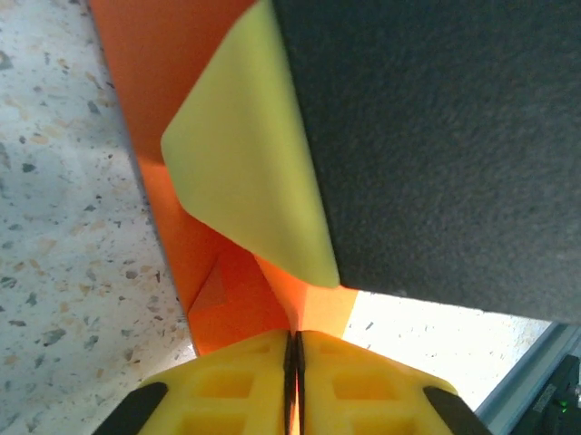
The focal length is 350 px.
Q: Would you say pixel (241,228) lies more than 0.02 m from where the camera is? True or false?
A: true
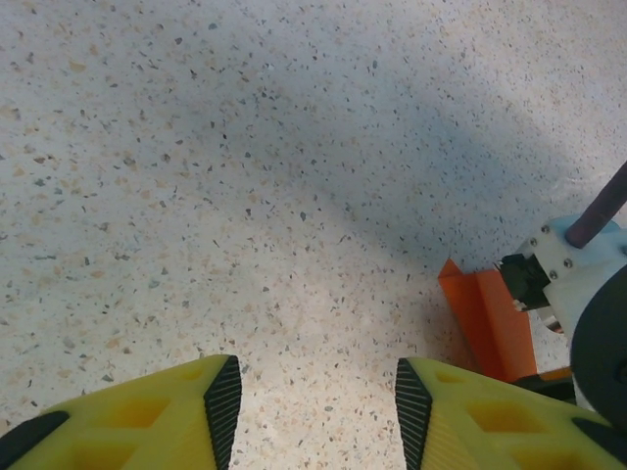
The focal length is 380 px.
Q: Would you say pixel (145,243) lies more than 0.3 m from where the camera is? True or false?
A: false
